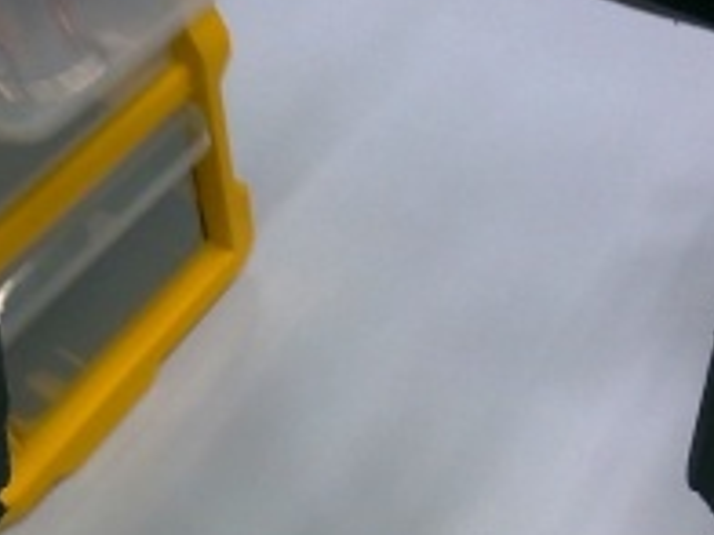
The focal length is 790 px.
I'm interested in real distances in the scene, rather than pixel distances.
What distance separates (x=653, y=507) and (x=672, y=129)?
0.691 ft

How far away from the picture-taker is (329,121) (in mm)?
428

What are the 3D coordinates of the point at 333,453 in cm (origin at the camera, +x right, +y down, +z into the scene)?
(-1.0, 7.4, 31.3)

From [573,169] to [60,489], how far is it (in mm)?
286

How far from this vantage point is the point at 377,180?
0.403 meters

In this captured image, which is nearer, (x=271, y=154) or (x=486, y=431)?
(x=486, y=431)

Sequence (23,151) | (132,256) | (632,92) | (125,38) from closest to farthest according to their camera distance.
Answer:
(125,38), (23,151), (132,256), (632,92)

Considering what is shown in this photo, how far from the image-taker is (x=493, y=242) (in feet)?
1.252

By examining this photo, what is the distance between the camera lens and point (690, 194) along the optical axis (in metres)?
0.404

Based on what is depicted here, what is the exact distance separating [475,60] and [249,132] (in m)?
0.136

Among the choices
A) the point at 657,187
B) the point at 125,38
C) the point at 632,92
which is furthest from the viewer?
the point at 632,92

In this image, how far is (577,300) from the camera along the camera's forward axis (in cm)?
36.3

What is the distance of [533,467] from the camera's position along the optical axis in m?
0.313

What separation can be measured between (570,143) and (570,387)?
0.473 ft

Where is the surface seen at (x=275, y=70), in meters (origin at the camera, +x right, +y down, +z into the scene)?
(-0.047, -0.110, 0.451)

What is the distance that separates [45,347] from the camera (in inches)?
10.64

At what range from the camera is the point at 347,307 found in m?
0.355

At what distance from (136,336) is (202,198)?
0.062 metres

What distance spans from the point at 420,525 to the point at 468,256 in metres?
0.132

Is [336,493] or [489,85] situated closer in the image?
[336,493]

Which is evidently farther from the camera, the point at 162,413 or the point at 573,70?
the point at 573,70

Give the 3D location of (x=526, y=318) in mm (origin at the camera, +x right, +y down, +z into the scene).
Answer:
(73, 23, 356)

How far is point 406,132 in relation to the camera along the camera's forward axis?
1.394 feet
